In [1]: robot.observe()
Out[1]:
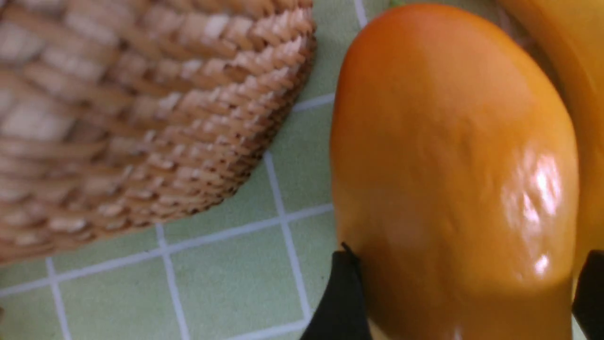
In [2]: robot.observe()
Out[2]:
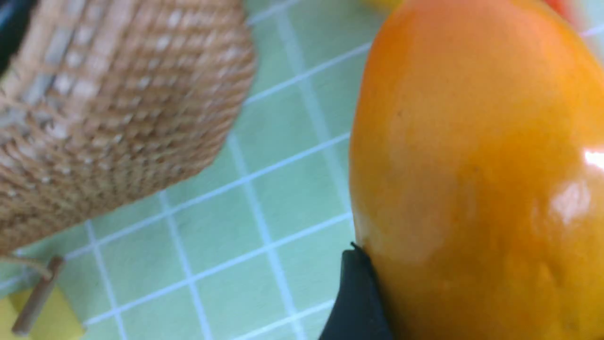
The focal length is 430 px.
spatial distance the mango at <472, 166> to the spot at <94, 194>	17.7 centimetres
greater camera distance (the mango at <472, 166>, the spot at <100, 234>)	The spot at <100, 234>
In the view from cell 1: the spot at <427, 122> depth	9.5 centimetres
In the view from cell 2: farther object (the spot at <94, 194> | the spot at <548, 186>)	The spot at <94, 194>
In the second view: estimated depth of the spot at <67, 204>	19.4 centimetres
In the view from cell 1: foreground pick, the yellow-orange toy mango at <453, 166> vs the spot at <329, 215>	The yellow-orange toy mango at <453, 166>
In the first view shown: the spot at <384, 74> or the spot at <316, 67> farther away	The spot at <316, 67>
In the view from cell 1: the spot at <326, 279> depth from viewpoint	15.7 centimetres
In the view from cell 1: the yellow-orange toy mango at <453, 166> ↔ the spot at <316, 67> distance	8.3 centimetres
